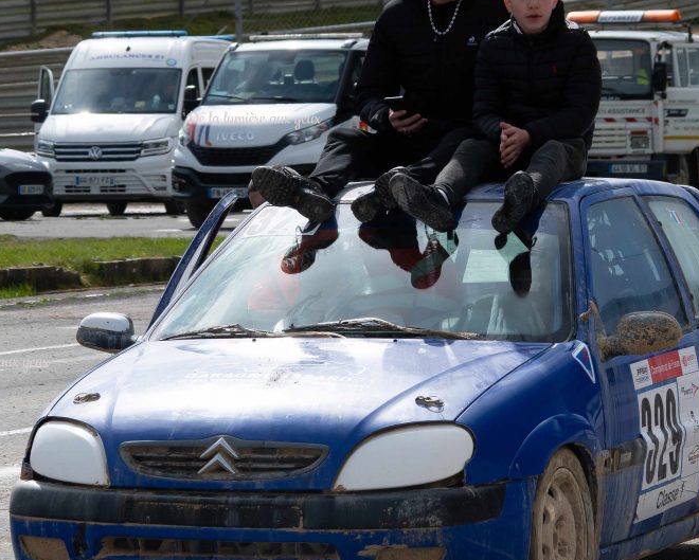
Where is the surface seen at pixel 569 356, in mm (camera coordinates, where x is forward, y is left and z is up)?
(6127, -658, -228)

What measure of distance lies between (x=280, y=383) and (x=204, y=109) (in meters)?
20.1

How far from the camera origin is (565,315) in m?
6.35

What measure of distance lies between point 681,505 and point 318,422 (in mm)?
1644

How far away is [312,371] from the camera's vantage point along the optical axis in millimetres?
5956

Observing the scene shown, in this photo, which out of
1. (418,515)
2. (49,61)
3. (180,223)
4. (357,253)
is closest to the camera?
(418,515)

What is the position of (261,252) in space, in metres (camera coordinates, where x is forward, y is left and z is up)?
(6.93, 0.30, 0.09)

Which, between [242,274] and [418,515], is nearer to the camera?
[418,515]

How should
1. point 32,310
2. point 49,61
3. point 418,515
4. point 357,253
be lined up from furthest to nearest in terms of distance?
point 49,61, point 32,310, point 357,253, point 418,515

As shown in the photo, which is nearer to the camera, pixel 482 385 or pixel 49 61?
pixel 482 385

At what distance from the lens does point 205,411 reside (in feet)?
18.7

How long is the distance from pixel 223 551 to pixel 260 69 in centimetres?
2037

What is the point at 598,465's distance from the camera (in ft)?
19.9

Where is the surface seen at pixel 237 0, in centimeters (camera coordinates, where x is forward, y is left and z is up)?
(3008, 163, 408)

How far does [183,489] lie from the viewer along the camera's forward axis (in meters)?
5.63

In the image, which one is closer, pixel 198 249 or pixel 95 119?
pixel 198 249

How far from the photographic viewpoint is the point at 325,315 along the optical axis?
21.4ft

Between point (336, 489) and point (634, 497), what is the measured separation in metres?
1.23

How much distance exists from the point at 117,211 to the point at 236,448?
2611cm

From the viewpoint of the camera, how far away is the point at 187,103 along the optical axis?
94.5ft

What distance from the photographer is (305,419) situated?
561cm

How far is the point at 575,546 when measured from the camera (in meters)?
5.94

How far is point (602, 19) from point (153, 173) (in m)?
6.85
